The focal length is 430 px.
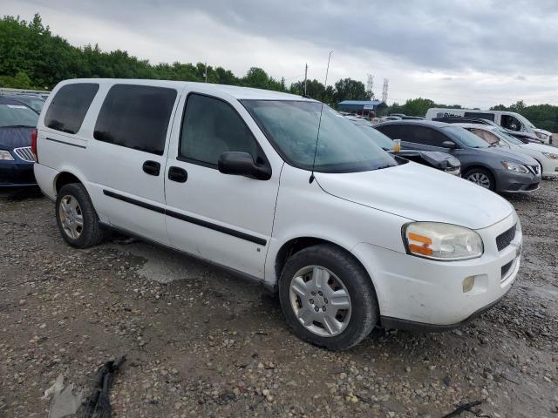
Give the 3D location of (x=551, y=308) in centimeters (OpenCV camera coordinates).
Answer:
(239, 87, 373)

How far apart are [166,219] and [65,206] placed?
5.16 ft

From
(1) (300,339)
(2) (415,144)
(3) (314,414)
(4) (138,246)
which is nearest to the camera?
(3) (314,414)

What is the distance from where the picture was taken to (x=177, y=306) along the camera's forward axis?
11.2 feet

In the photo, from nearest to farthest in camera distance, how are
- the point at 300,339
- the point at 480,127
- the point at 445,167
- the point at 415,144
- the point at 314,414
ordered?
the point at 314,414 → the point at 300,339 → the point at 445,167 → the point at 415,144 → the point at 480,127

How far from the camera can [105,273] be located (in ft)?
13.0

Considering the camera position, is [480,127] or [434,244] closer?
[434,244]

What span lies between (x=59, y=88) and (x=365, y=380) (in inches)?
166

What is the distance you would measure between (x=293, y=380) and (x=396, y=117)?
41.2 meters

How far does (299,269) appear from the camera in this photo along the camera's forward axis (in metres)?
2.86

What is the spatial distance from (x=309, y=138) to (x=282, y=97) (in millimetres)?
650

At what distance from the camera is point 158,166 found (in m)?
3.51

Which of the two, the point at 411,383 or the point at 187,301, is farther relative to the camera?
the point at 187,301

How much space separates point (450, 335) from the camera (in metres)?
3.17

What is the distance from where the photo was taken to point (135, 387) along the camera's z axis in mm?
2469

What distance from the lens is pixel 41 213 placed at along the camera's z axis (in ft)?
18.9

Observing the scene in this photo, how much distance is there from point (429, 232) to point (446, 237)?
11cm

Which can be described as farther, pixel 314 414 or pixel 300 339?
pixel 300 339

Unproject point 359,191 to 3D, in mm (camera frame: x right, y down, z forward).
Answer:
(509, -113, 2686)

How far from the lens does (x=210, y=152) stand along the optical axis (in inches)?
129

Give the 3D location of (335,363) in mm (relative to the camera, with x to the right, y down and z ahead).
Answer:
(365, 1004, 2760)

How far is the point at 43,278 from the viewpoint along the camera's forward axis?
12.4ft

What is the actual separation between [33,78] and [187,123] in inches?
1964
